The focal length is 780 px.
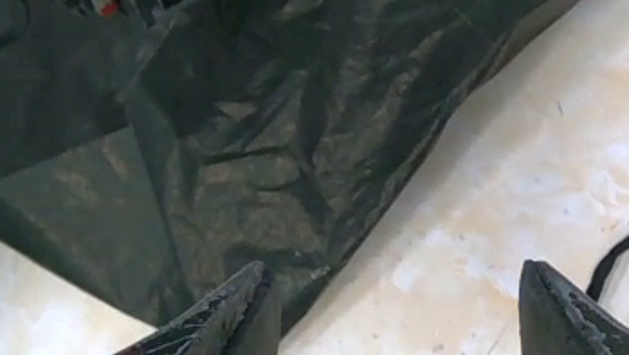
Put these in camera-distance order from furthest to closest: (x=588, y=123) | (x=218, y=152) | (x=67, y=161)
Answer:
(x=67, y=161), (x=218, y=152), (x=588, y=123)

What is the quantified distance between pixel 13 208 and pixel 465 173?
25.8cm

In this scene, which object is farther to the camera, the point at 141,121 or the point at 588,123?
the point at 141,121

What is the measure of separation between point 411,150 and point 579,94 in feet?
0.318

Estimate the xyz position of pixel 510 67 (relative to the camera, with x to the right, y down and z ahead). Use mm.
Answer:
(106, -59, 409)

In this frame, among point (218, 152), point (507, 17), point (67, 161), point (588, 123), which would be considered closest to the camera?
point (507, 17)

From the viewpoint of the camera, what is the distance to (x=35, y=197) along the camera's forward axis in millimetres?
463

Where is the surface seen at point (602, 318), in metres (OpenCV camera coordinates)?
(0.041, 0.020, 0.106)

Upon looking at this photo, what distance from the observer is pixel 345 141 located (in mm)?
391

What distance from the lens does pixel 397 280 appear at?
41.1 cm

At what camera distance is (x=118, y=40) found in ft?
1.540

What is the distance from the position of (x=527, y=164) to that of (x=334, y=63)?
4.40 inches

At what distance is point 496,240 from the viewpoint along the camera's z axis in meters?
0.394

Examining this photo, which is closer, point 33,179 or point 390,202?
point 390,202

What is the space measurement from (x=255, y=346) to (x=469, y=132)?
0.301m

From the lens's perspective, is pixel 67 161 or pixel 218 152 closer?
pixel 218 152

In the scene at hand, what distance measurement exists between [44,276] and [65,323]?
3.5cm

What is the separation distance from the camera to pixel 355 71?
0.386 m

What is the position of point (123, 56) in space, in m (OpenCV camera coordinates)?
(-0.106, -0.068, 0.456)

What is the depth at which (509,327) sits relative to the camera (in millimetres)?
382

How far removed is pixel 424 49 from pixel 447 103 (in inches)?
1.11

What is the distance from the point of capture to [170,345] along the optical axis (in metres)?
0.104

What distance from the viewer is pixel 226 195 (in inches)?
16.38
